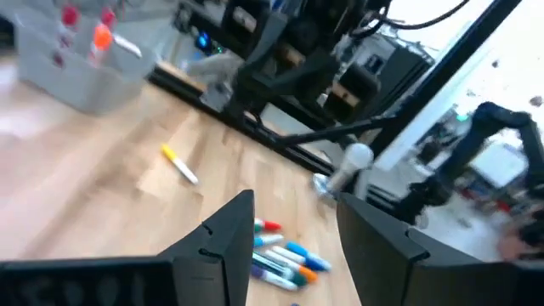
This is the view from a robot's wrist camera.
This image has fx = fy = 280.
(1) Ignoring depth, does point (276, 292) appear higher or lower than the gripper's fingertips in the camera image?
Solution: Lower
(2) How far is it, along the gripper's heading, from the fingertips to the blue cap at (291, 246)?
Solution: 26.2 centimetres
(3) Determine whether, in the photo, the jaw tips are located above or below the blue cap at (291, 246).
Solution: Above
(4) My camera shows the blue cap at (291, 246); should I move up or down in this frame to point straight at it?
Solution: Down
